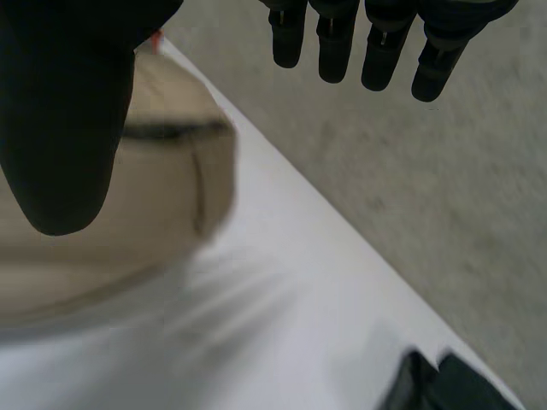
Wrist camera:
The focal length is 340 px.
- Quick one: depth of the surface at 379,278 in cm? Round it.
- 60 centimetres
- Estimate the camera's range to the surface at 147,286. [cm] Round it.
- 27 centimetres
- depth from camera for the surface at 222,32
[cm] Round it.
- 84 centimetres
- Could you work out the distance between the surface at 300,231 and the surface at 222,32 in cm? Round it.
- 58 centimetres
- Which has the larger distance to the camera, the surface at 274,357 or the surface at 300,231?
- The surface at 300,231
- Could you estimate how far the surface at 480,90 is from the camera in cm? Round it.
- 58 centimetres
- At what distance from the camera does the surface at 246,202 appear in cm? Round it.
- 49 centimetres
